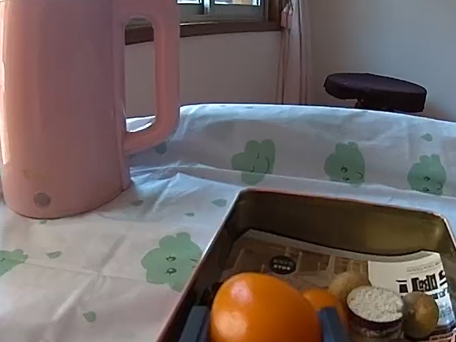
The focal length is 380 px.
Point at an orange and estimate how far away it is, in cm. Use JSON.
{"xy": [263, 338], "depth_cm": 10.0}
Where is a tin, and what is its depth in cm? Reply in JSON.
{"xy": [341, 204], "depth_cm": 26.4}
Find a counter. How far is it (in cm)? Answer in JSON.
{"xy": [26, 288], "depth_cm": 22.2}
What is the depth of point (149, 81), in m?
1.33
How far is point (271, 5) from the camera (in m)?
2.05
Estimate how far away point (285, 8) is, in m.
2.06
